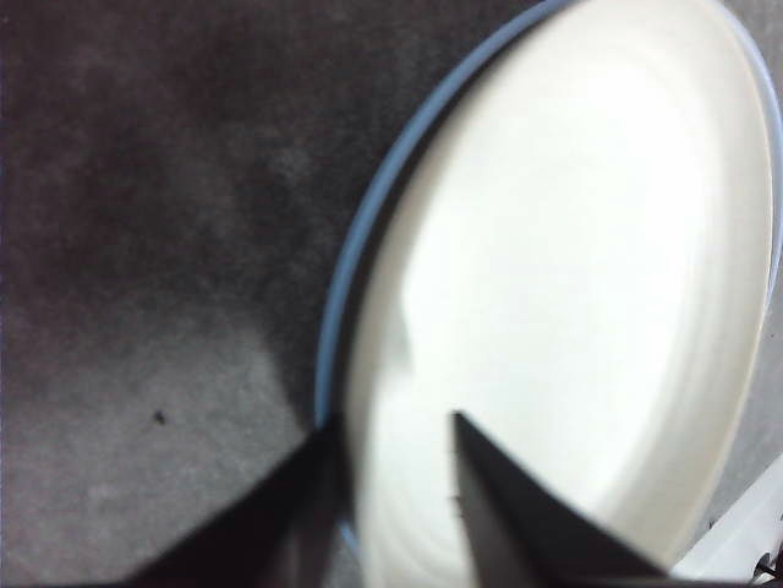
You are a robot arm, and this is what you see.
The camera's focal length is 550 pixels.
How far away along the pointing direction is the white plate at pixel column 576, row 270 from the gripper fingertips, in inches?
Still 2.6 inches.
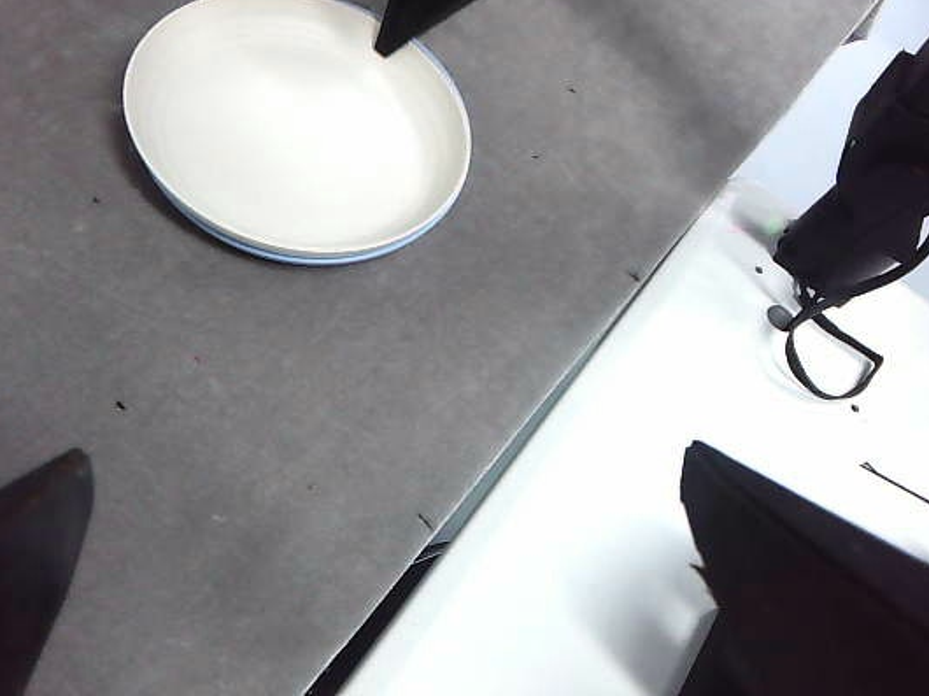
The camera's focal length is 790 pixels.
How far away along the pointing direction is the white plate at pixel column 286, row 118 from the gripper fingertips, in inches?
Still 15.5 inches.
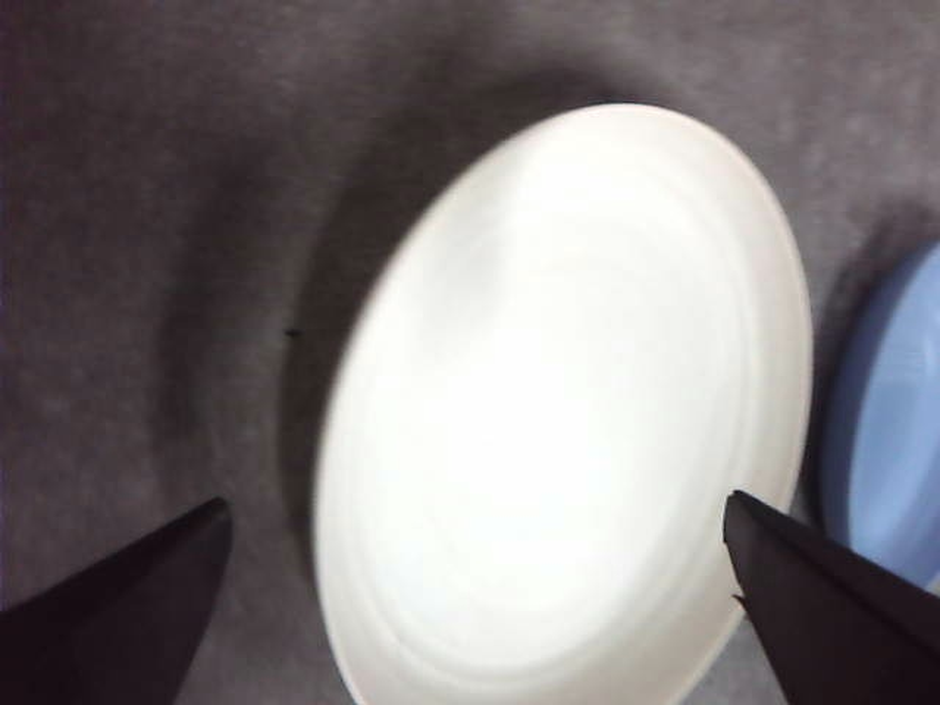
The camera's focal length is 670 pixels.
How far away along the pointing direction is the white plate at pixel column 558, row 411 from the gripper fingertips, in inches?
Still 3.7 inches.
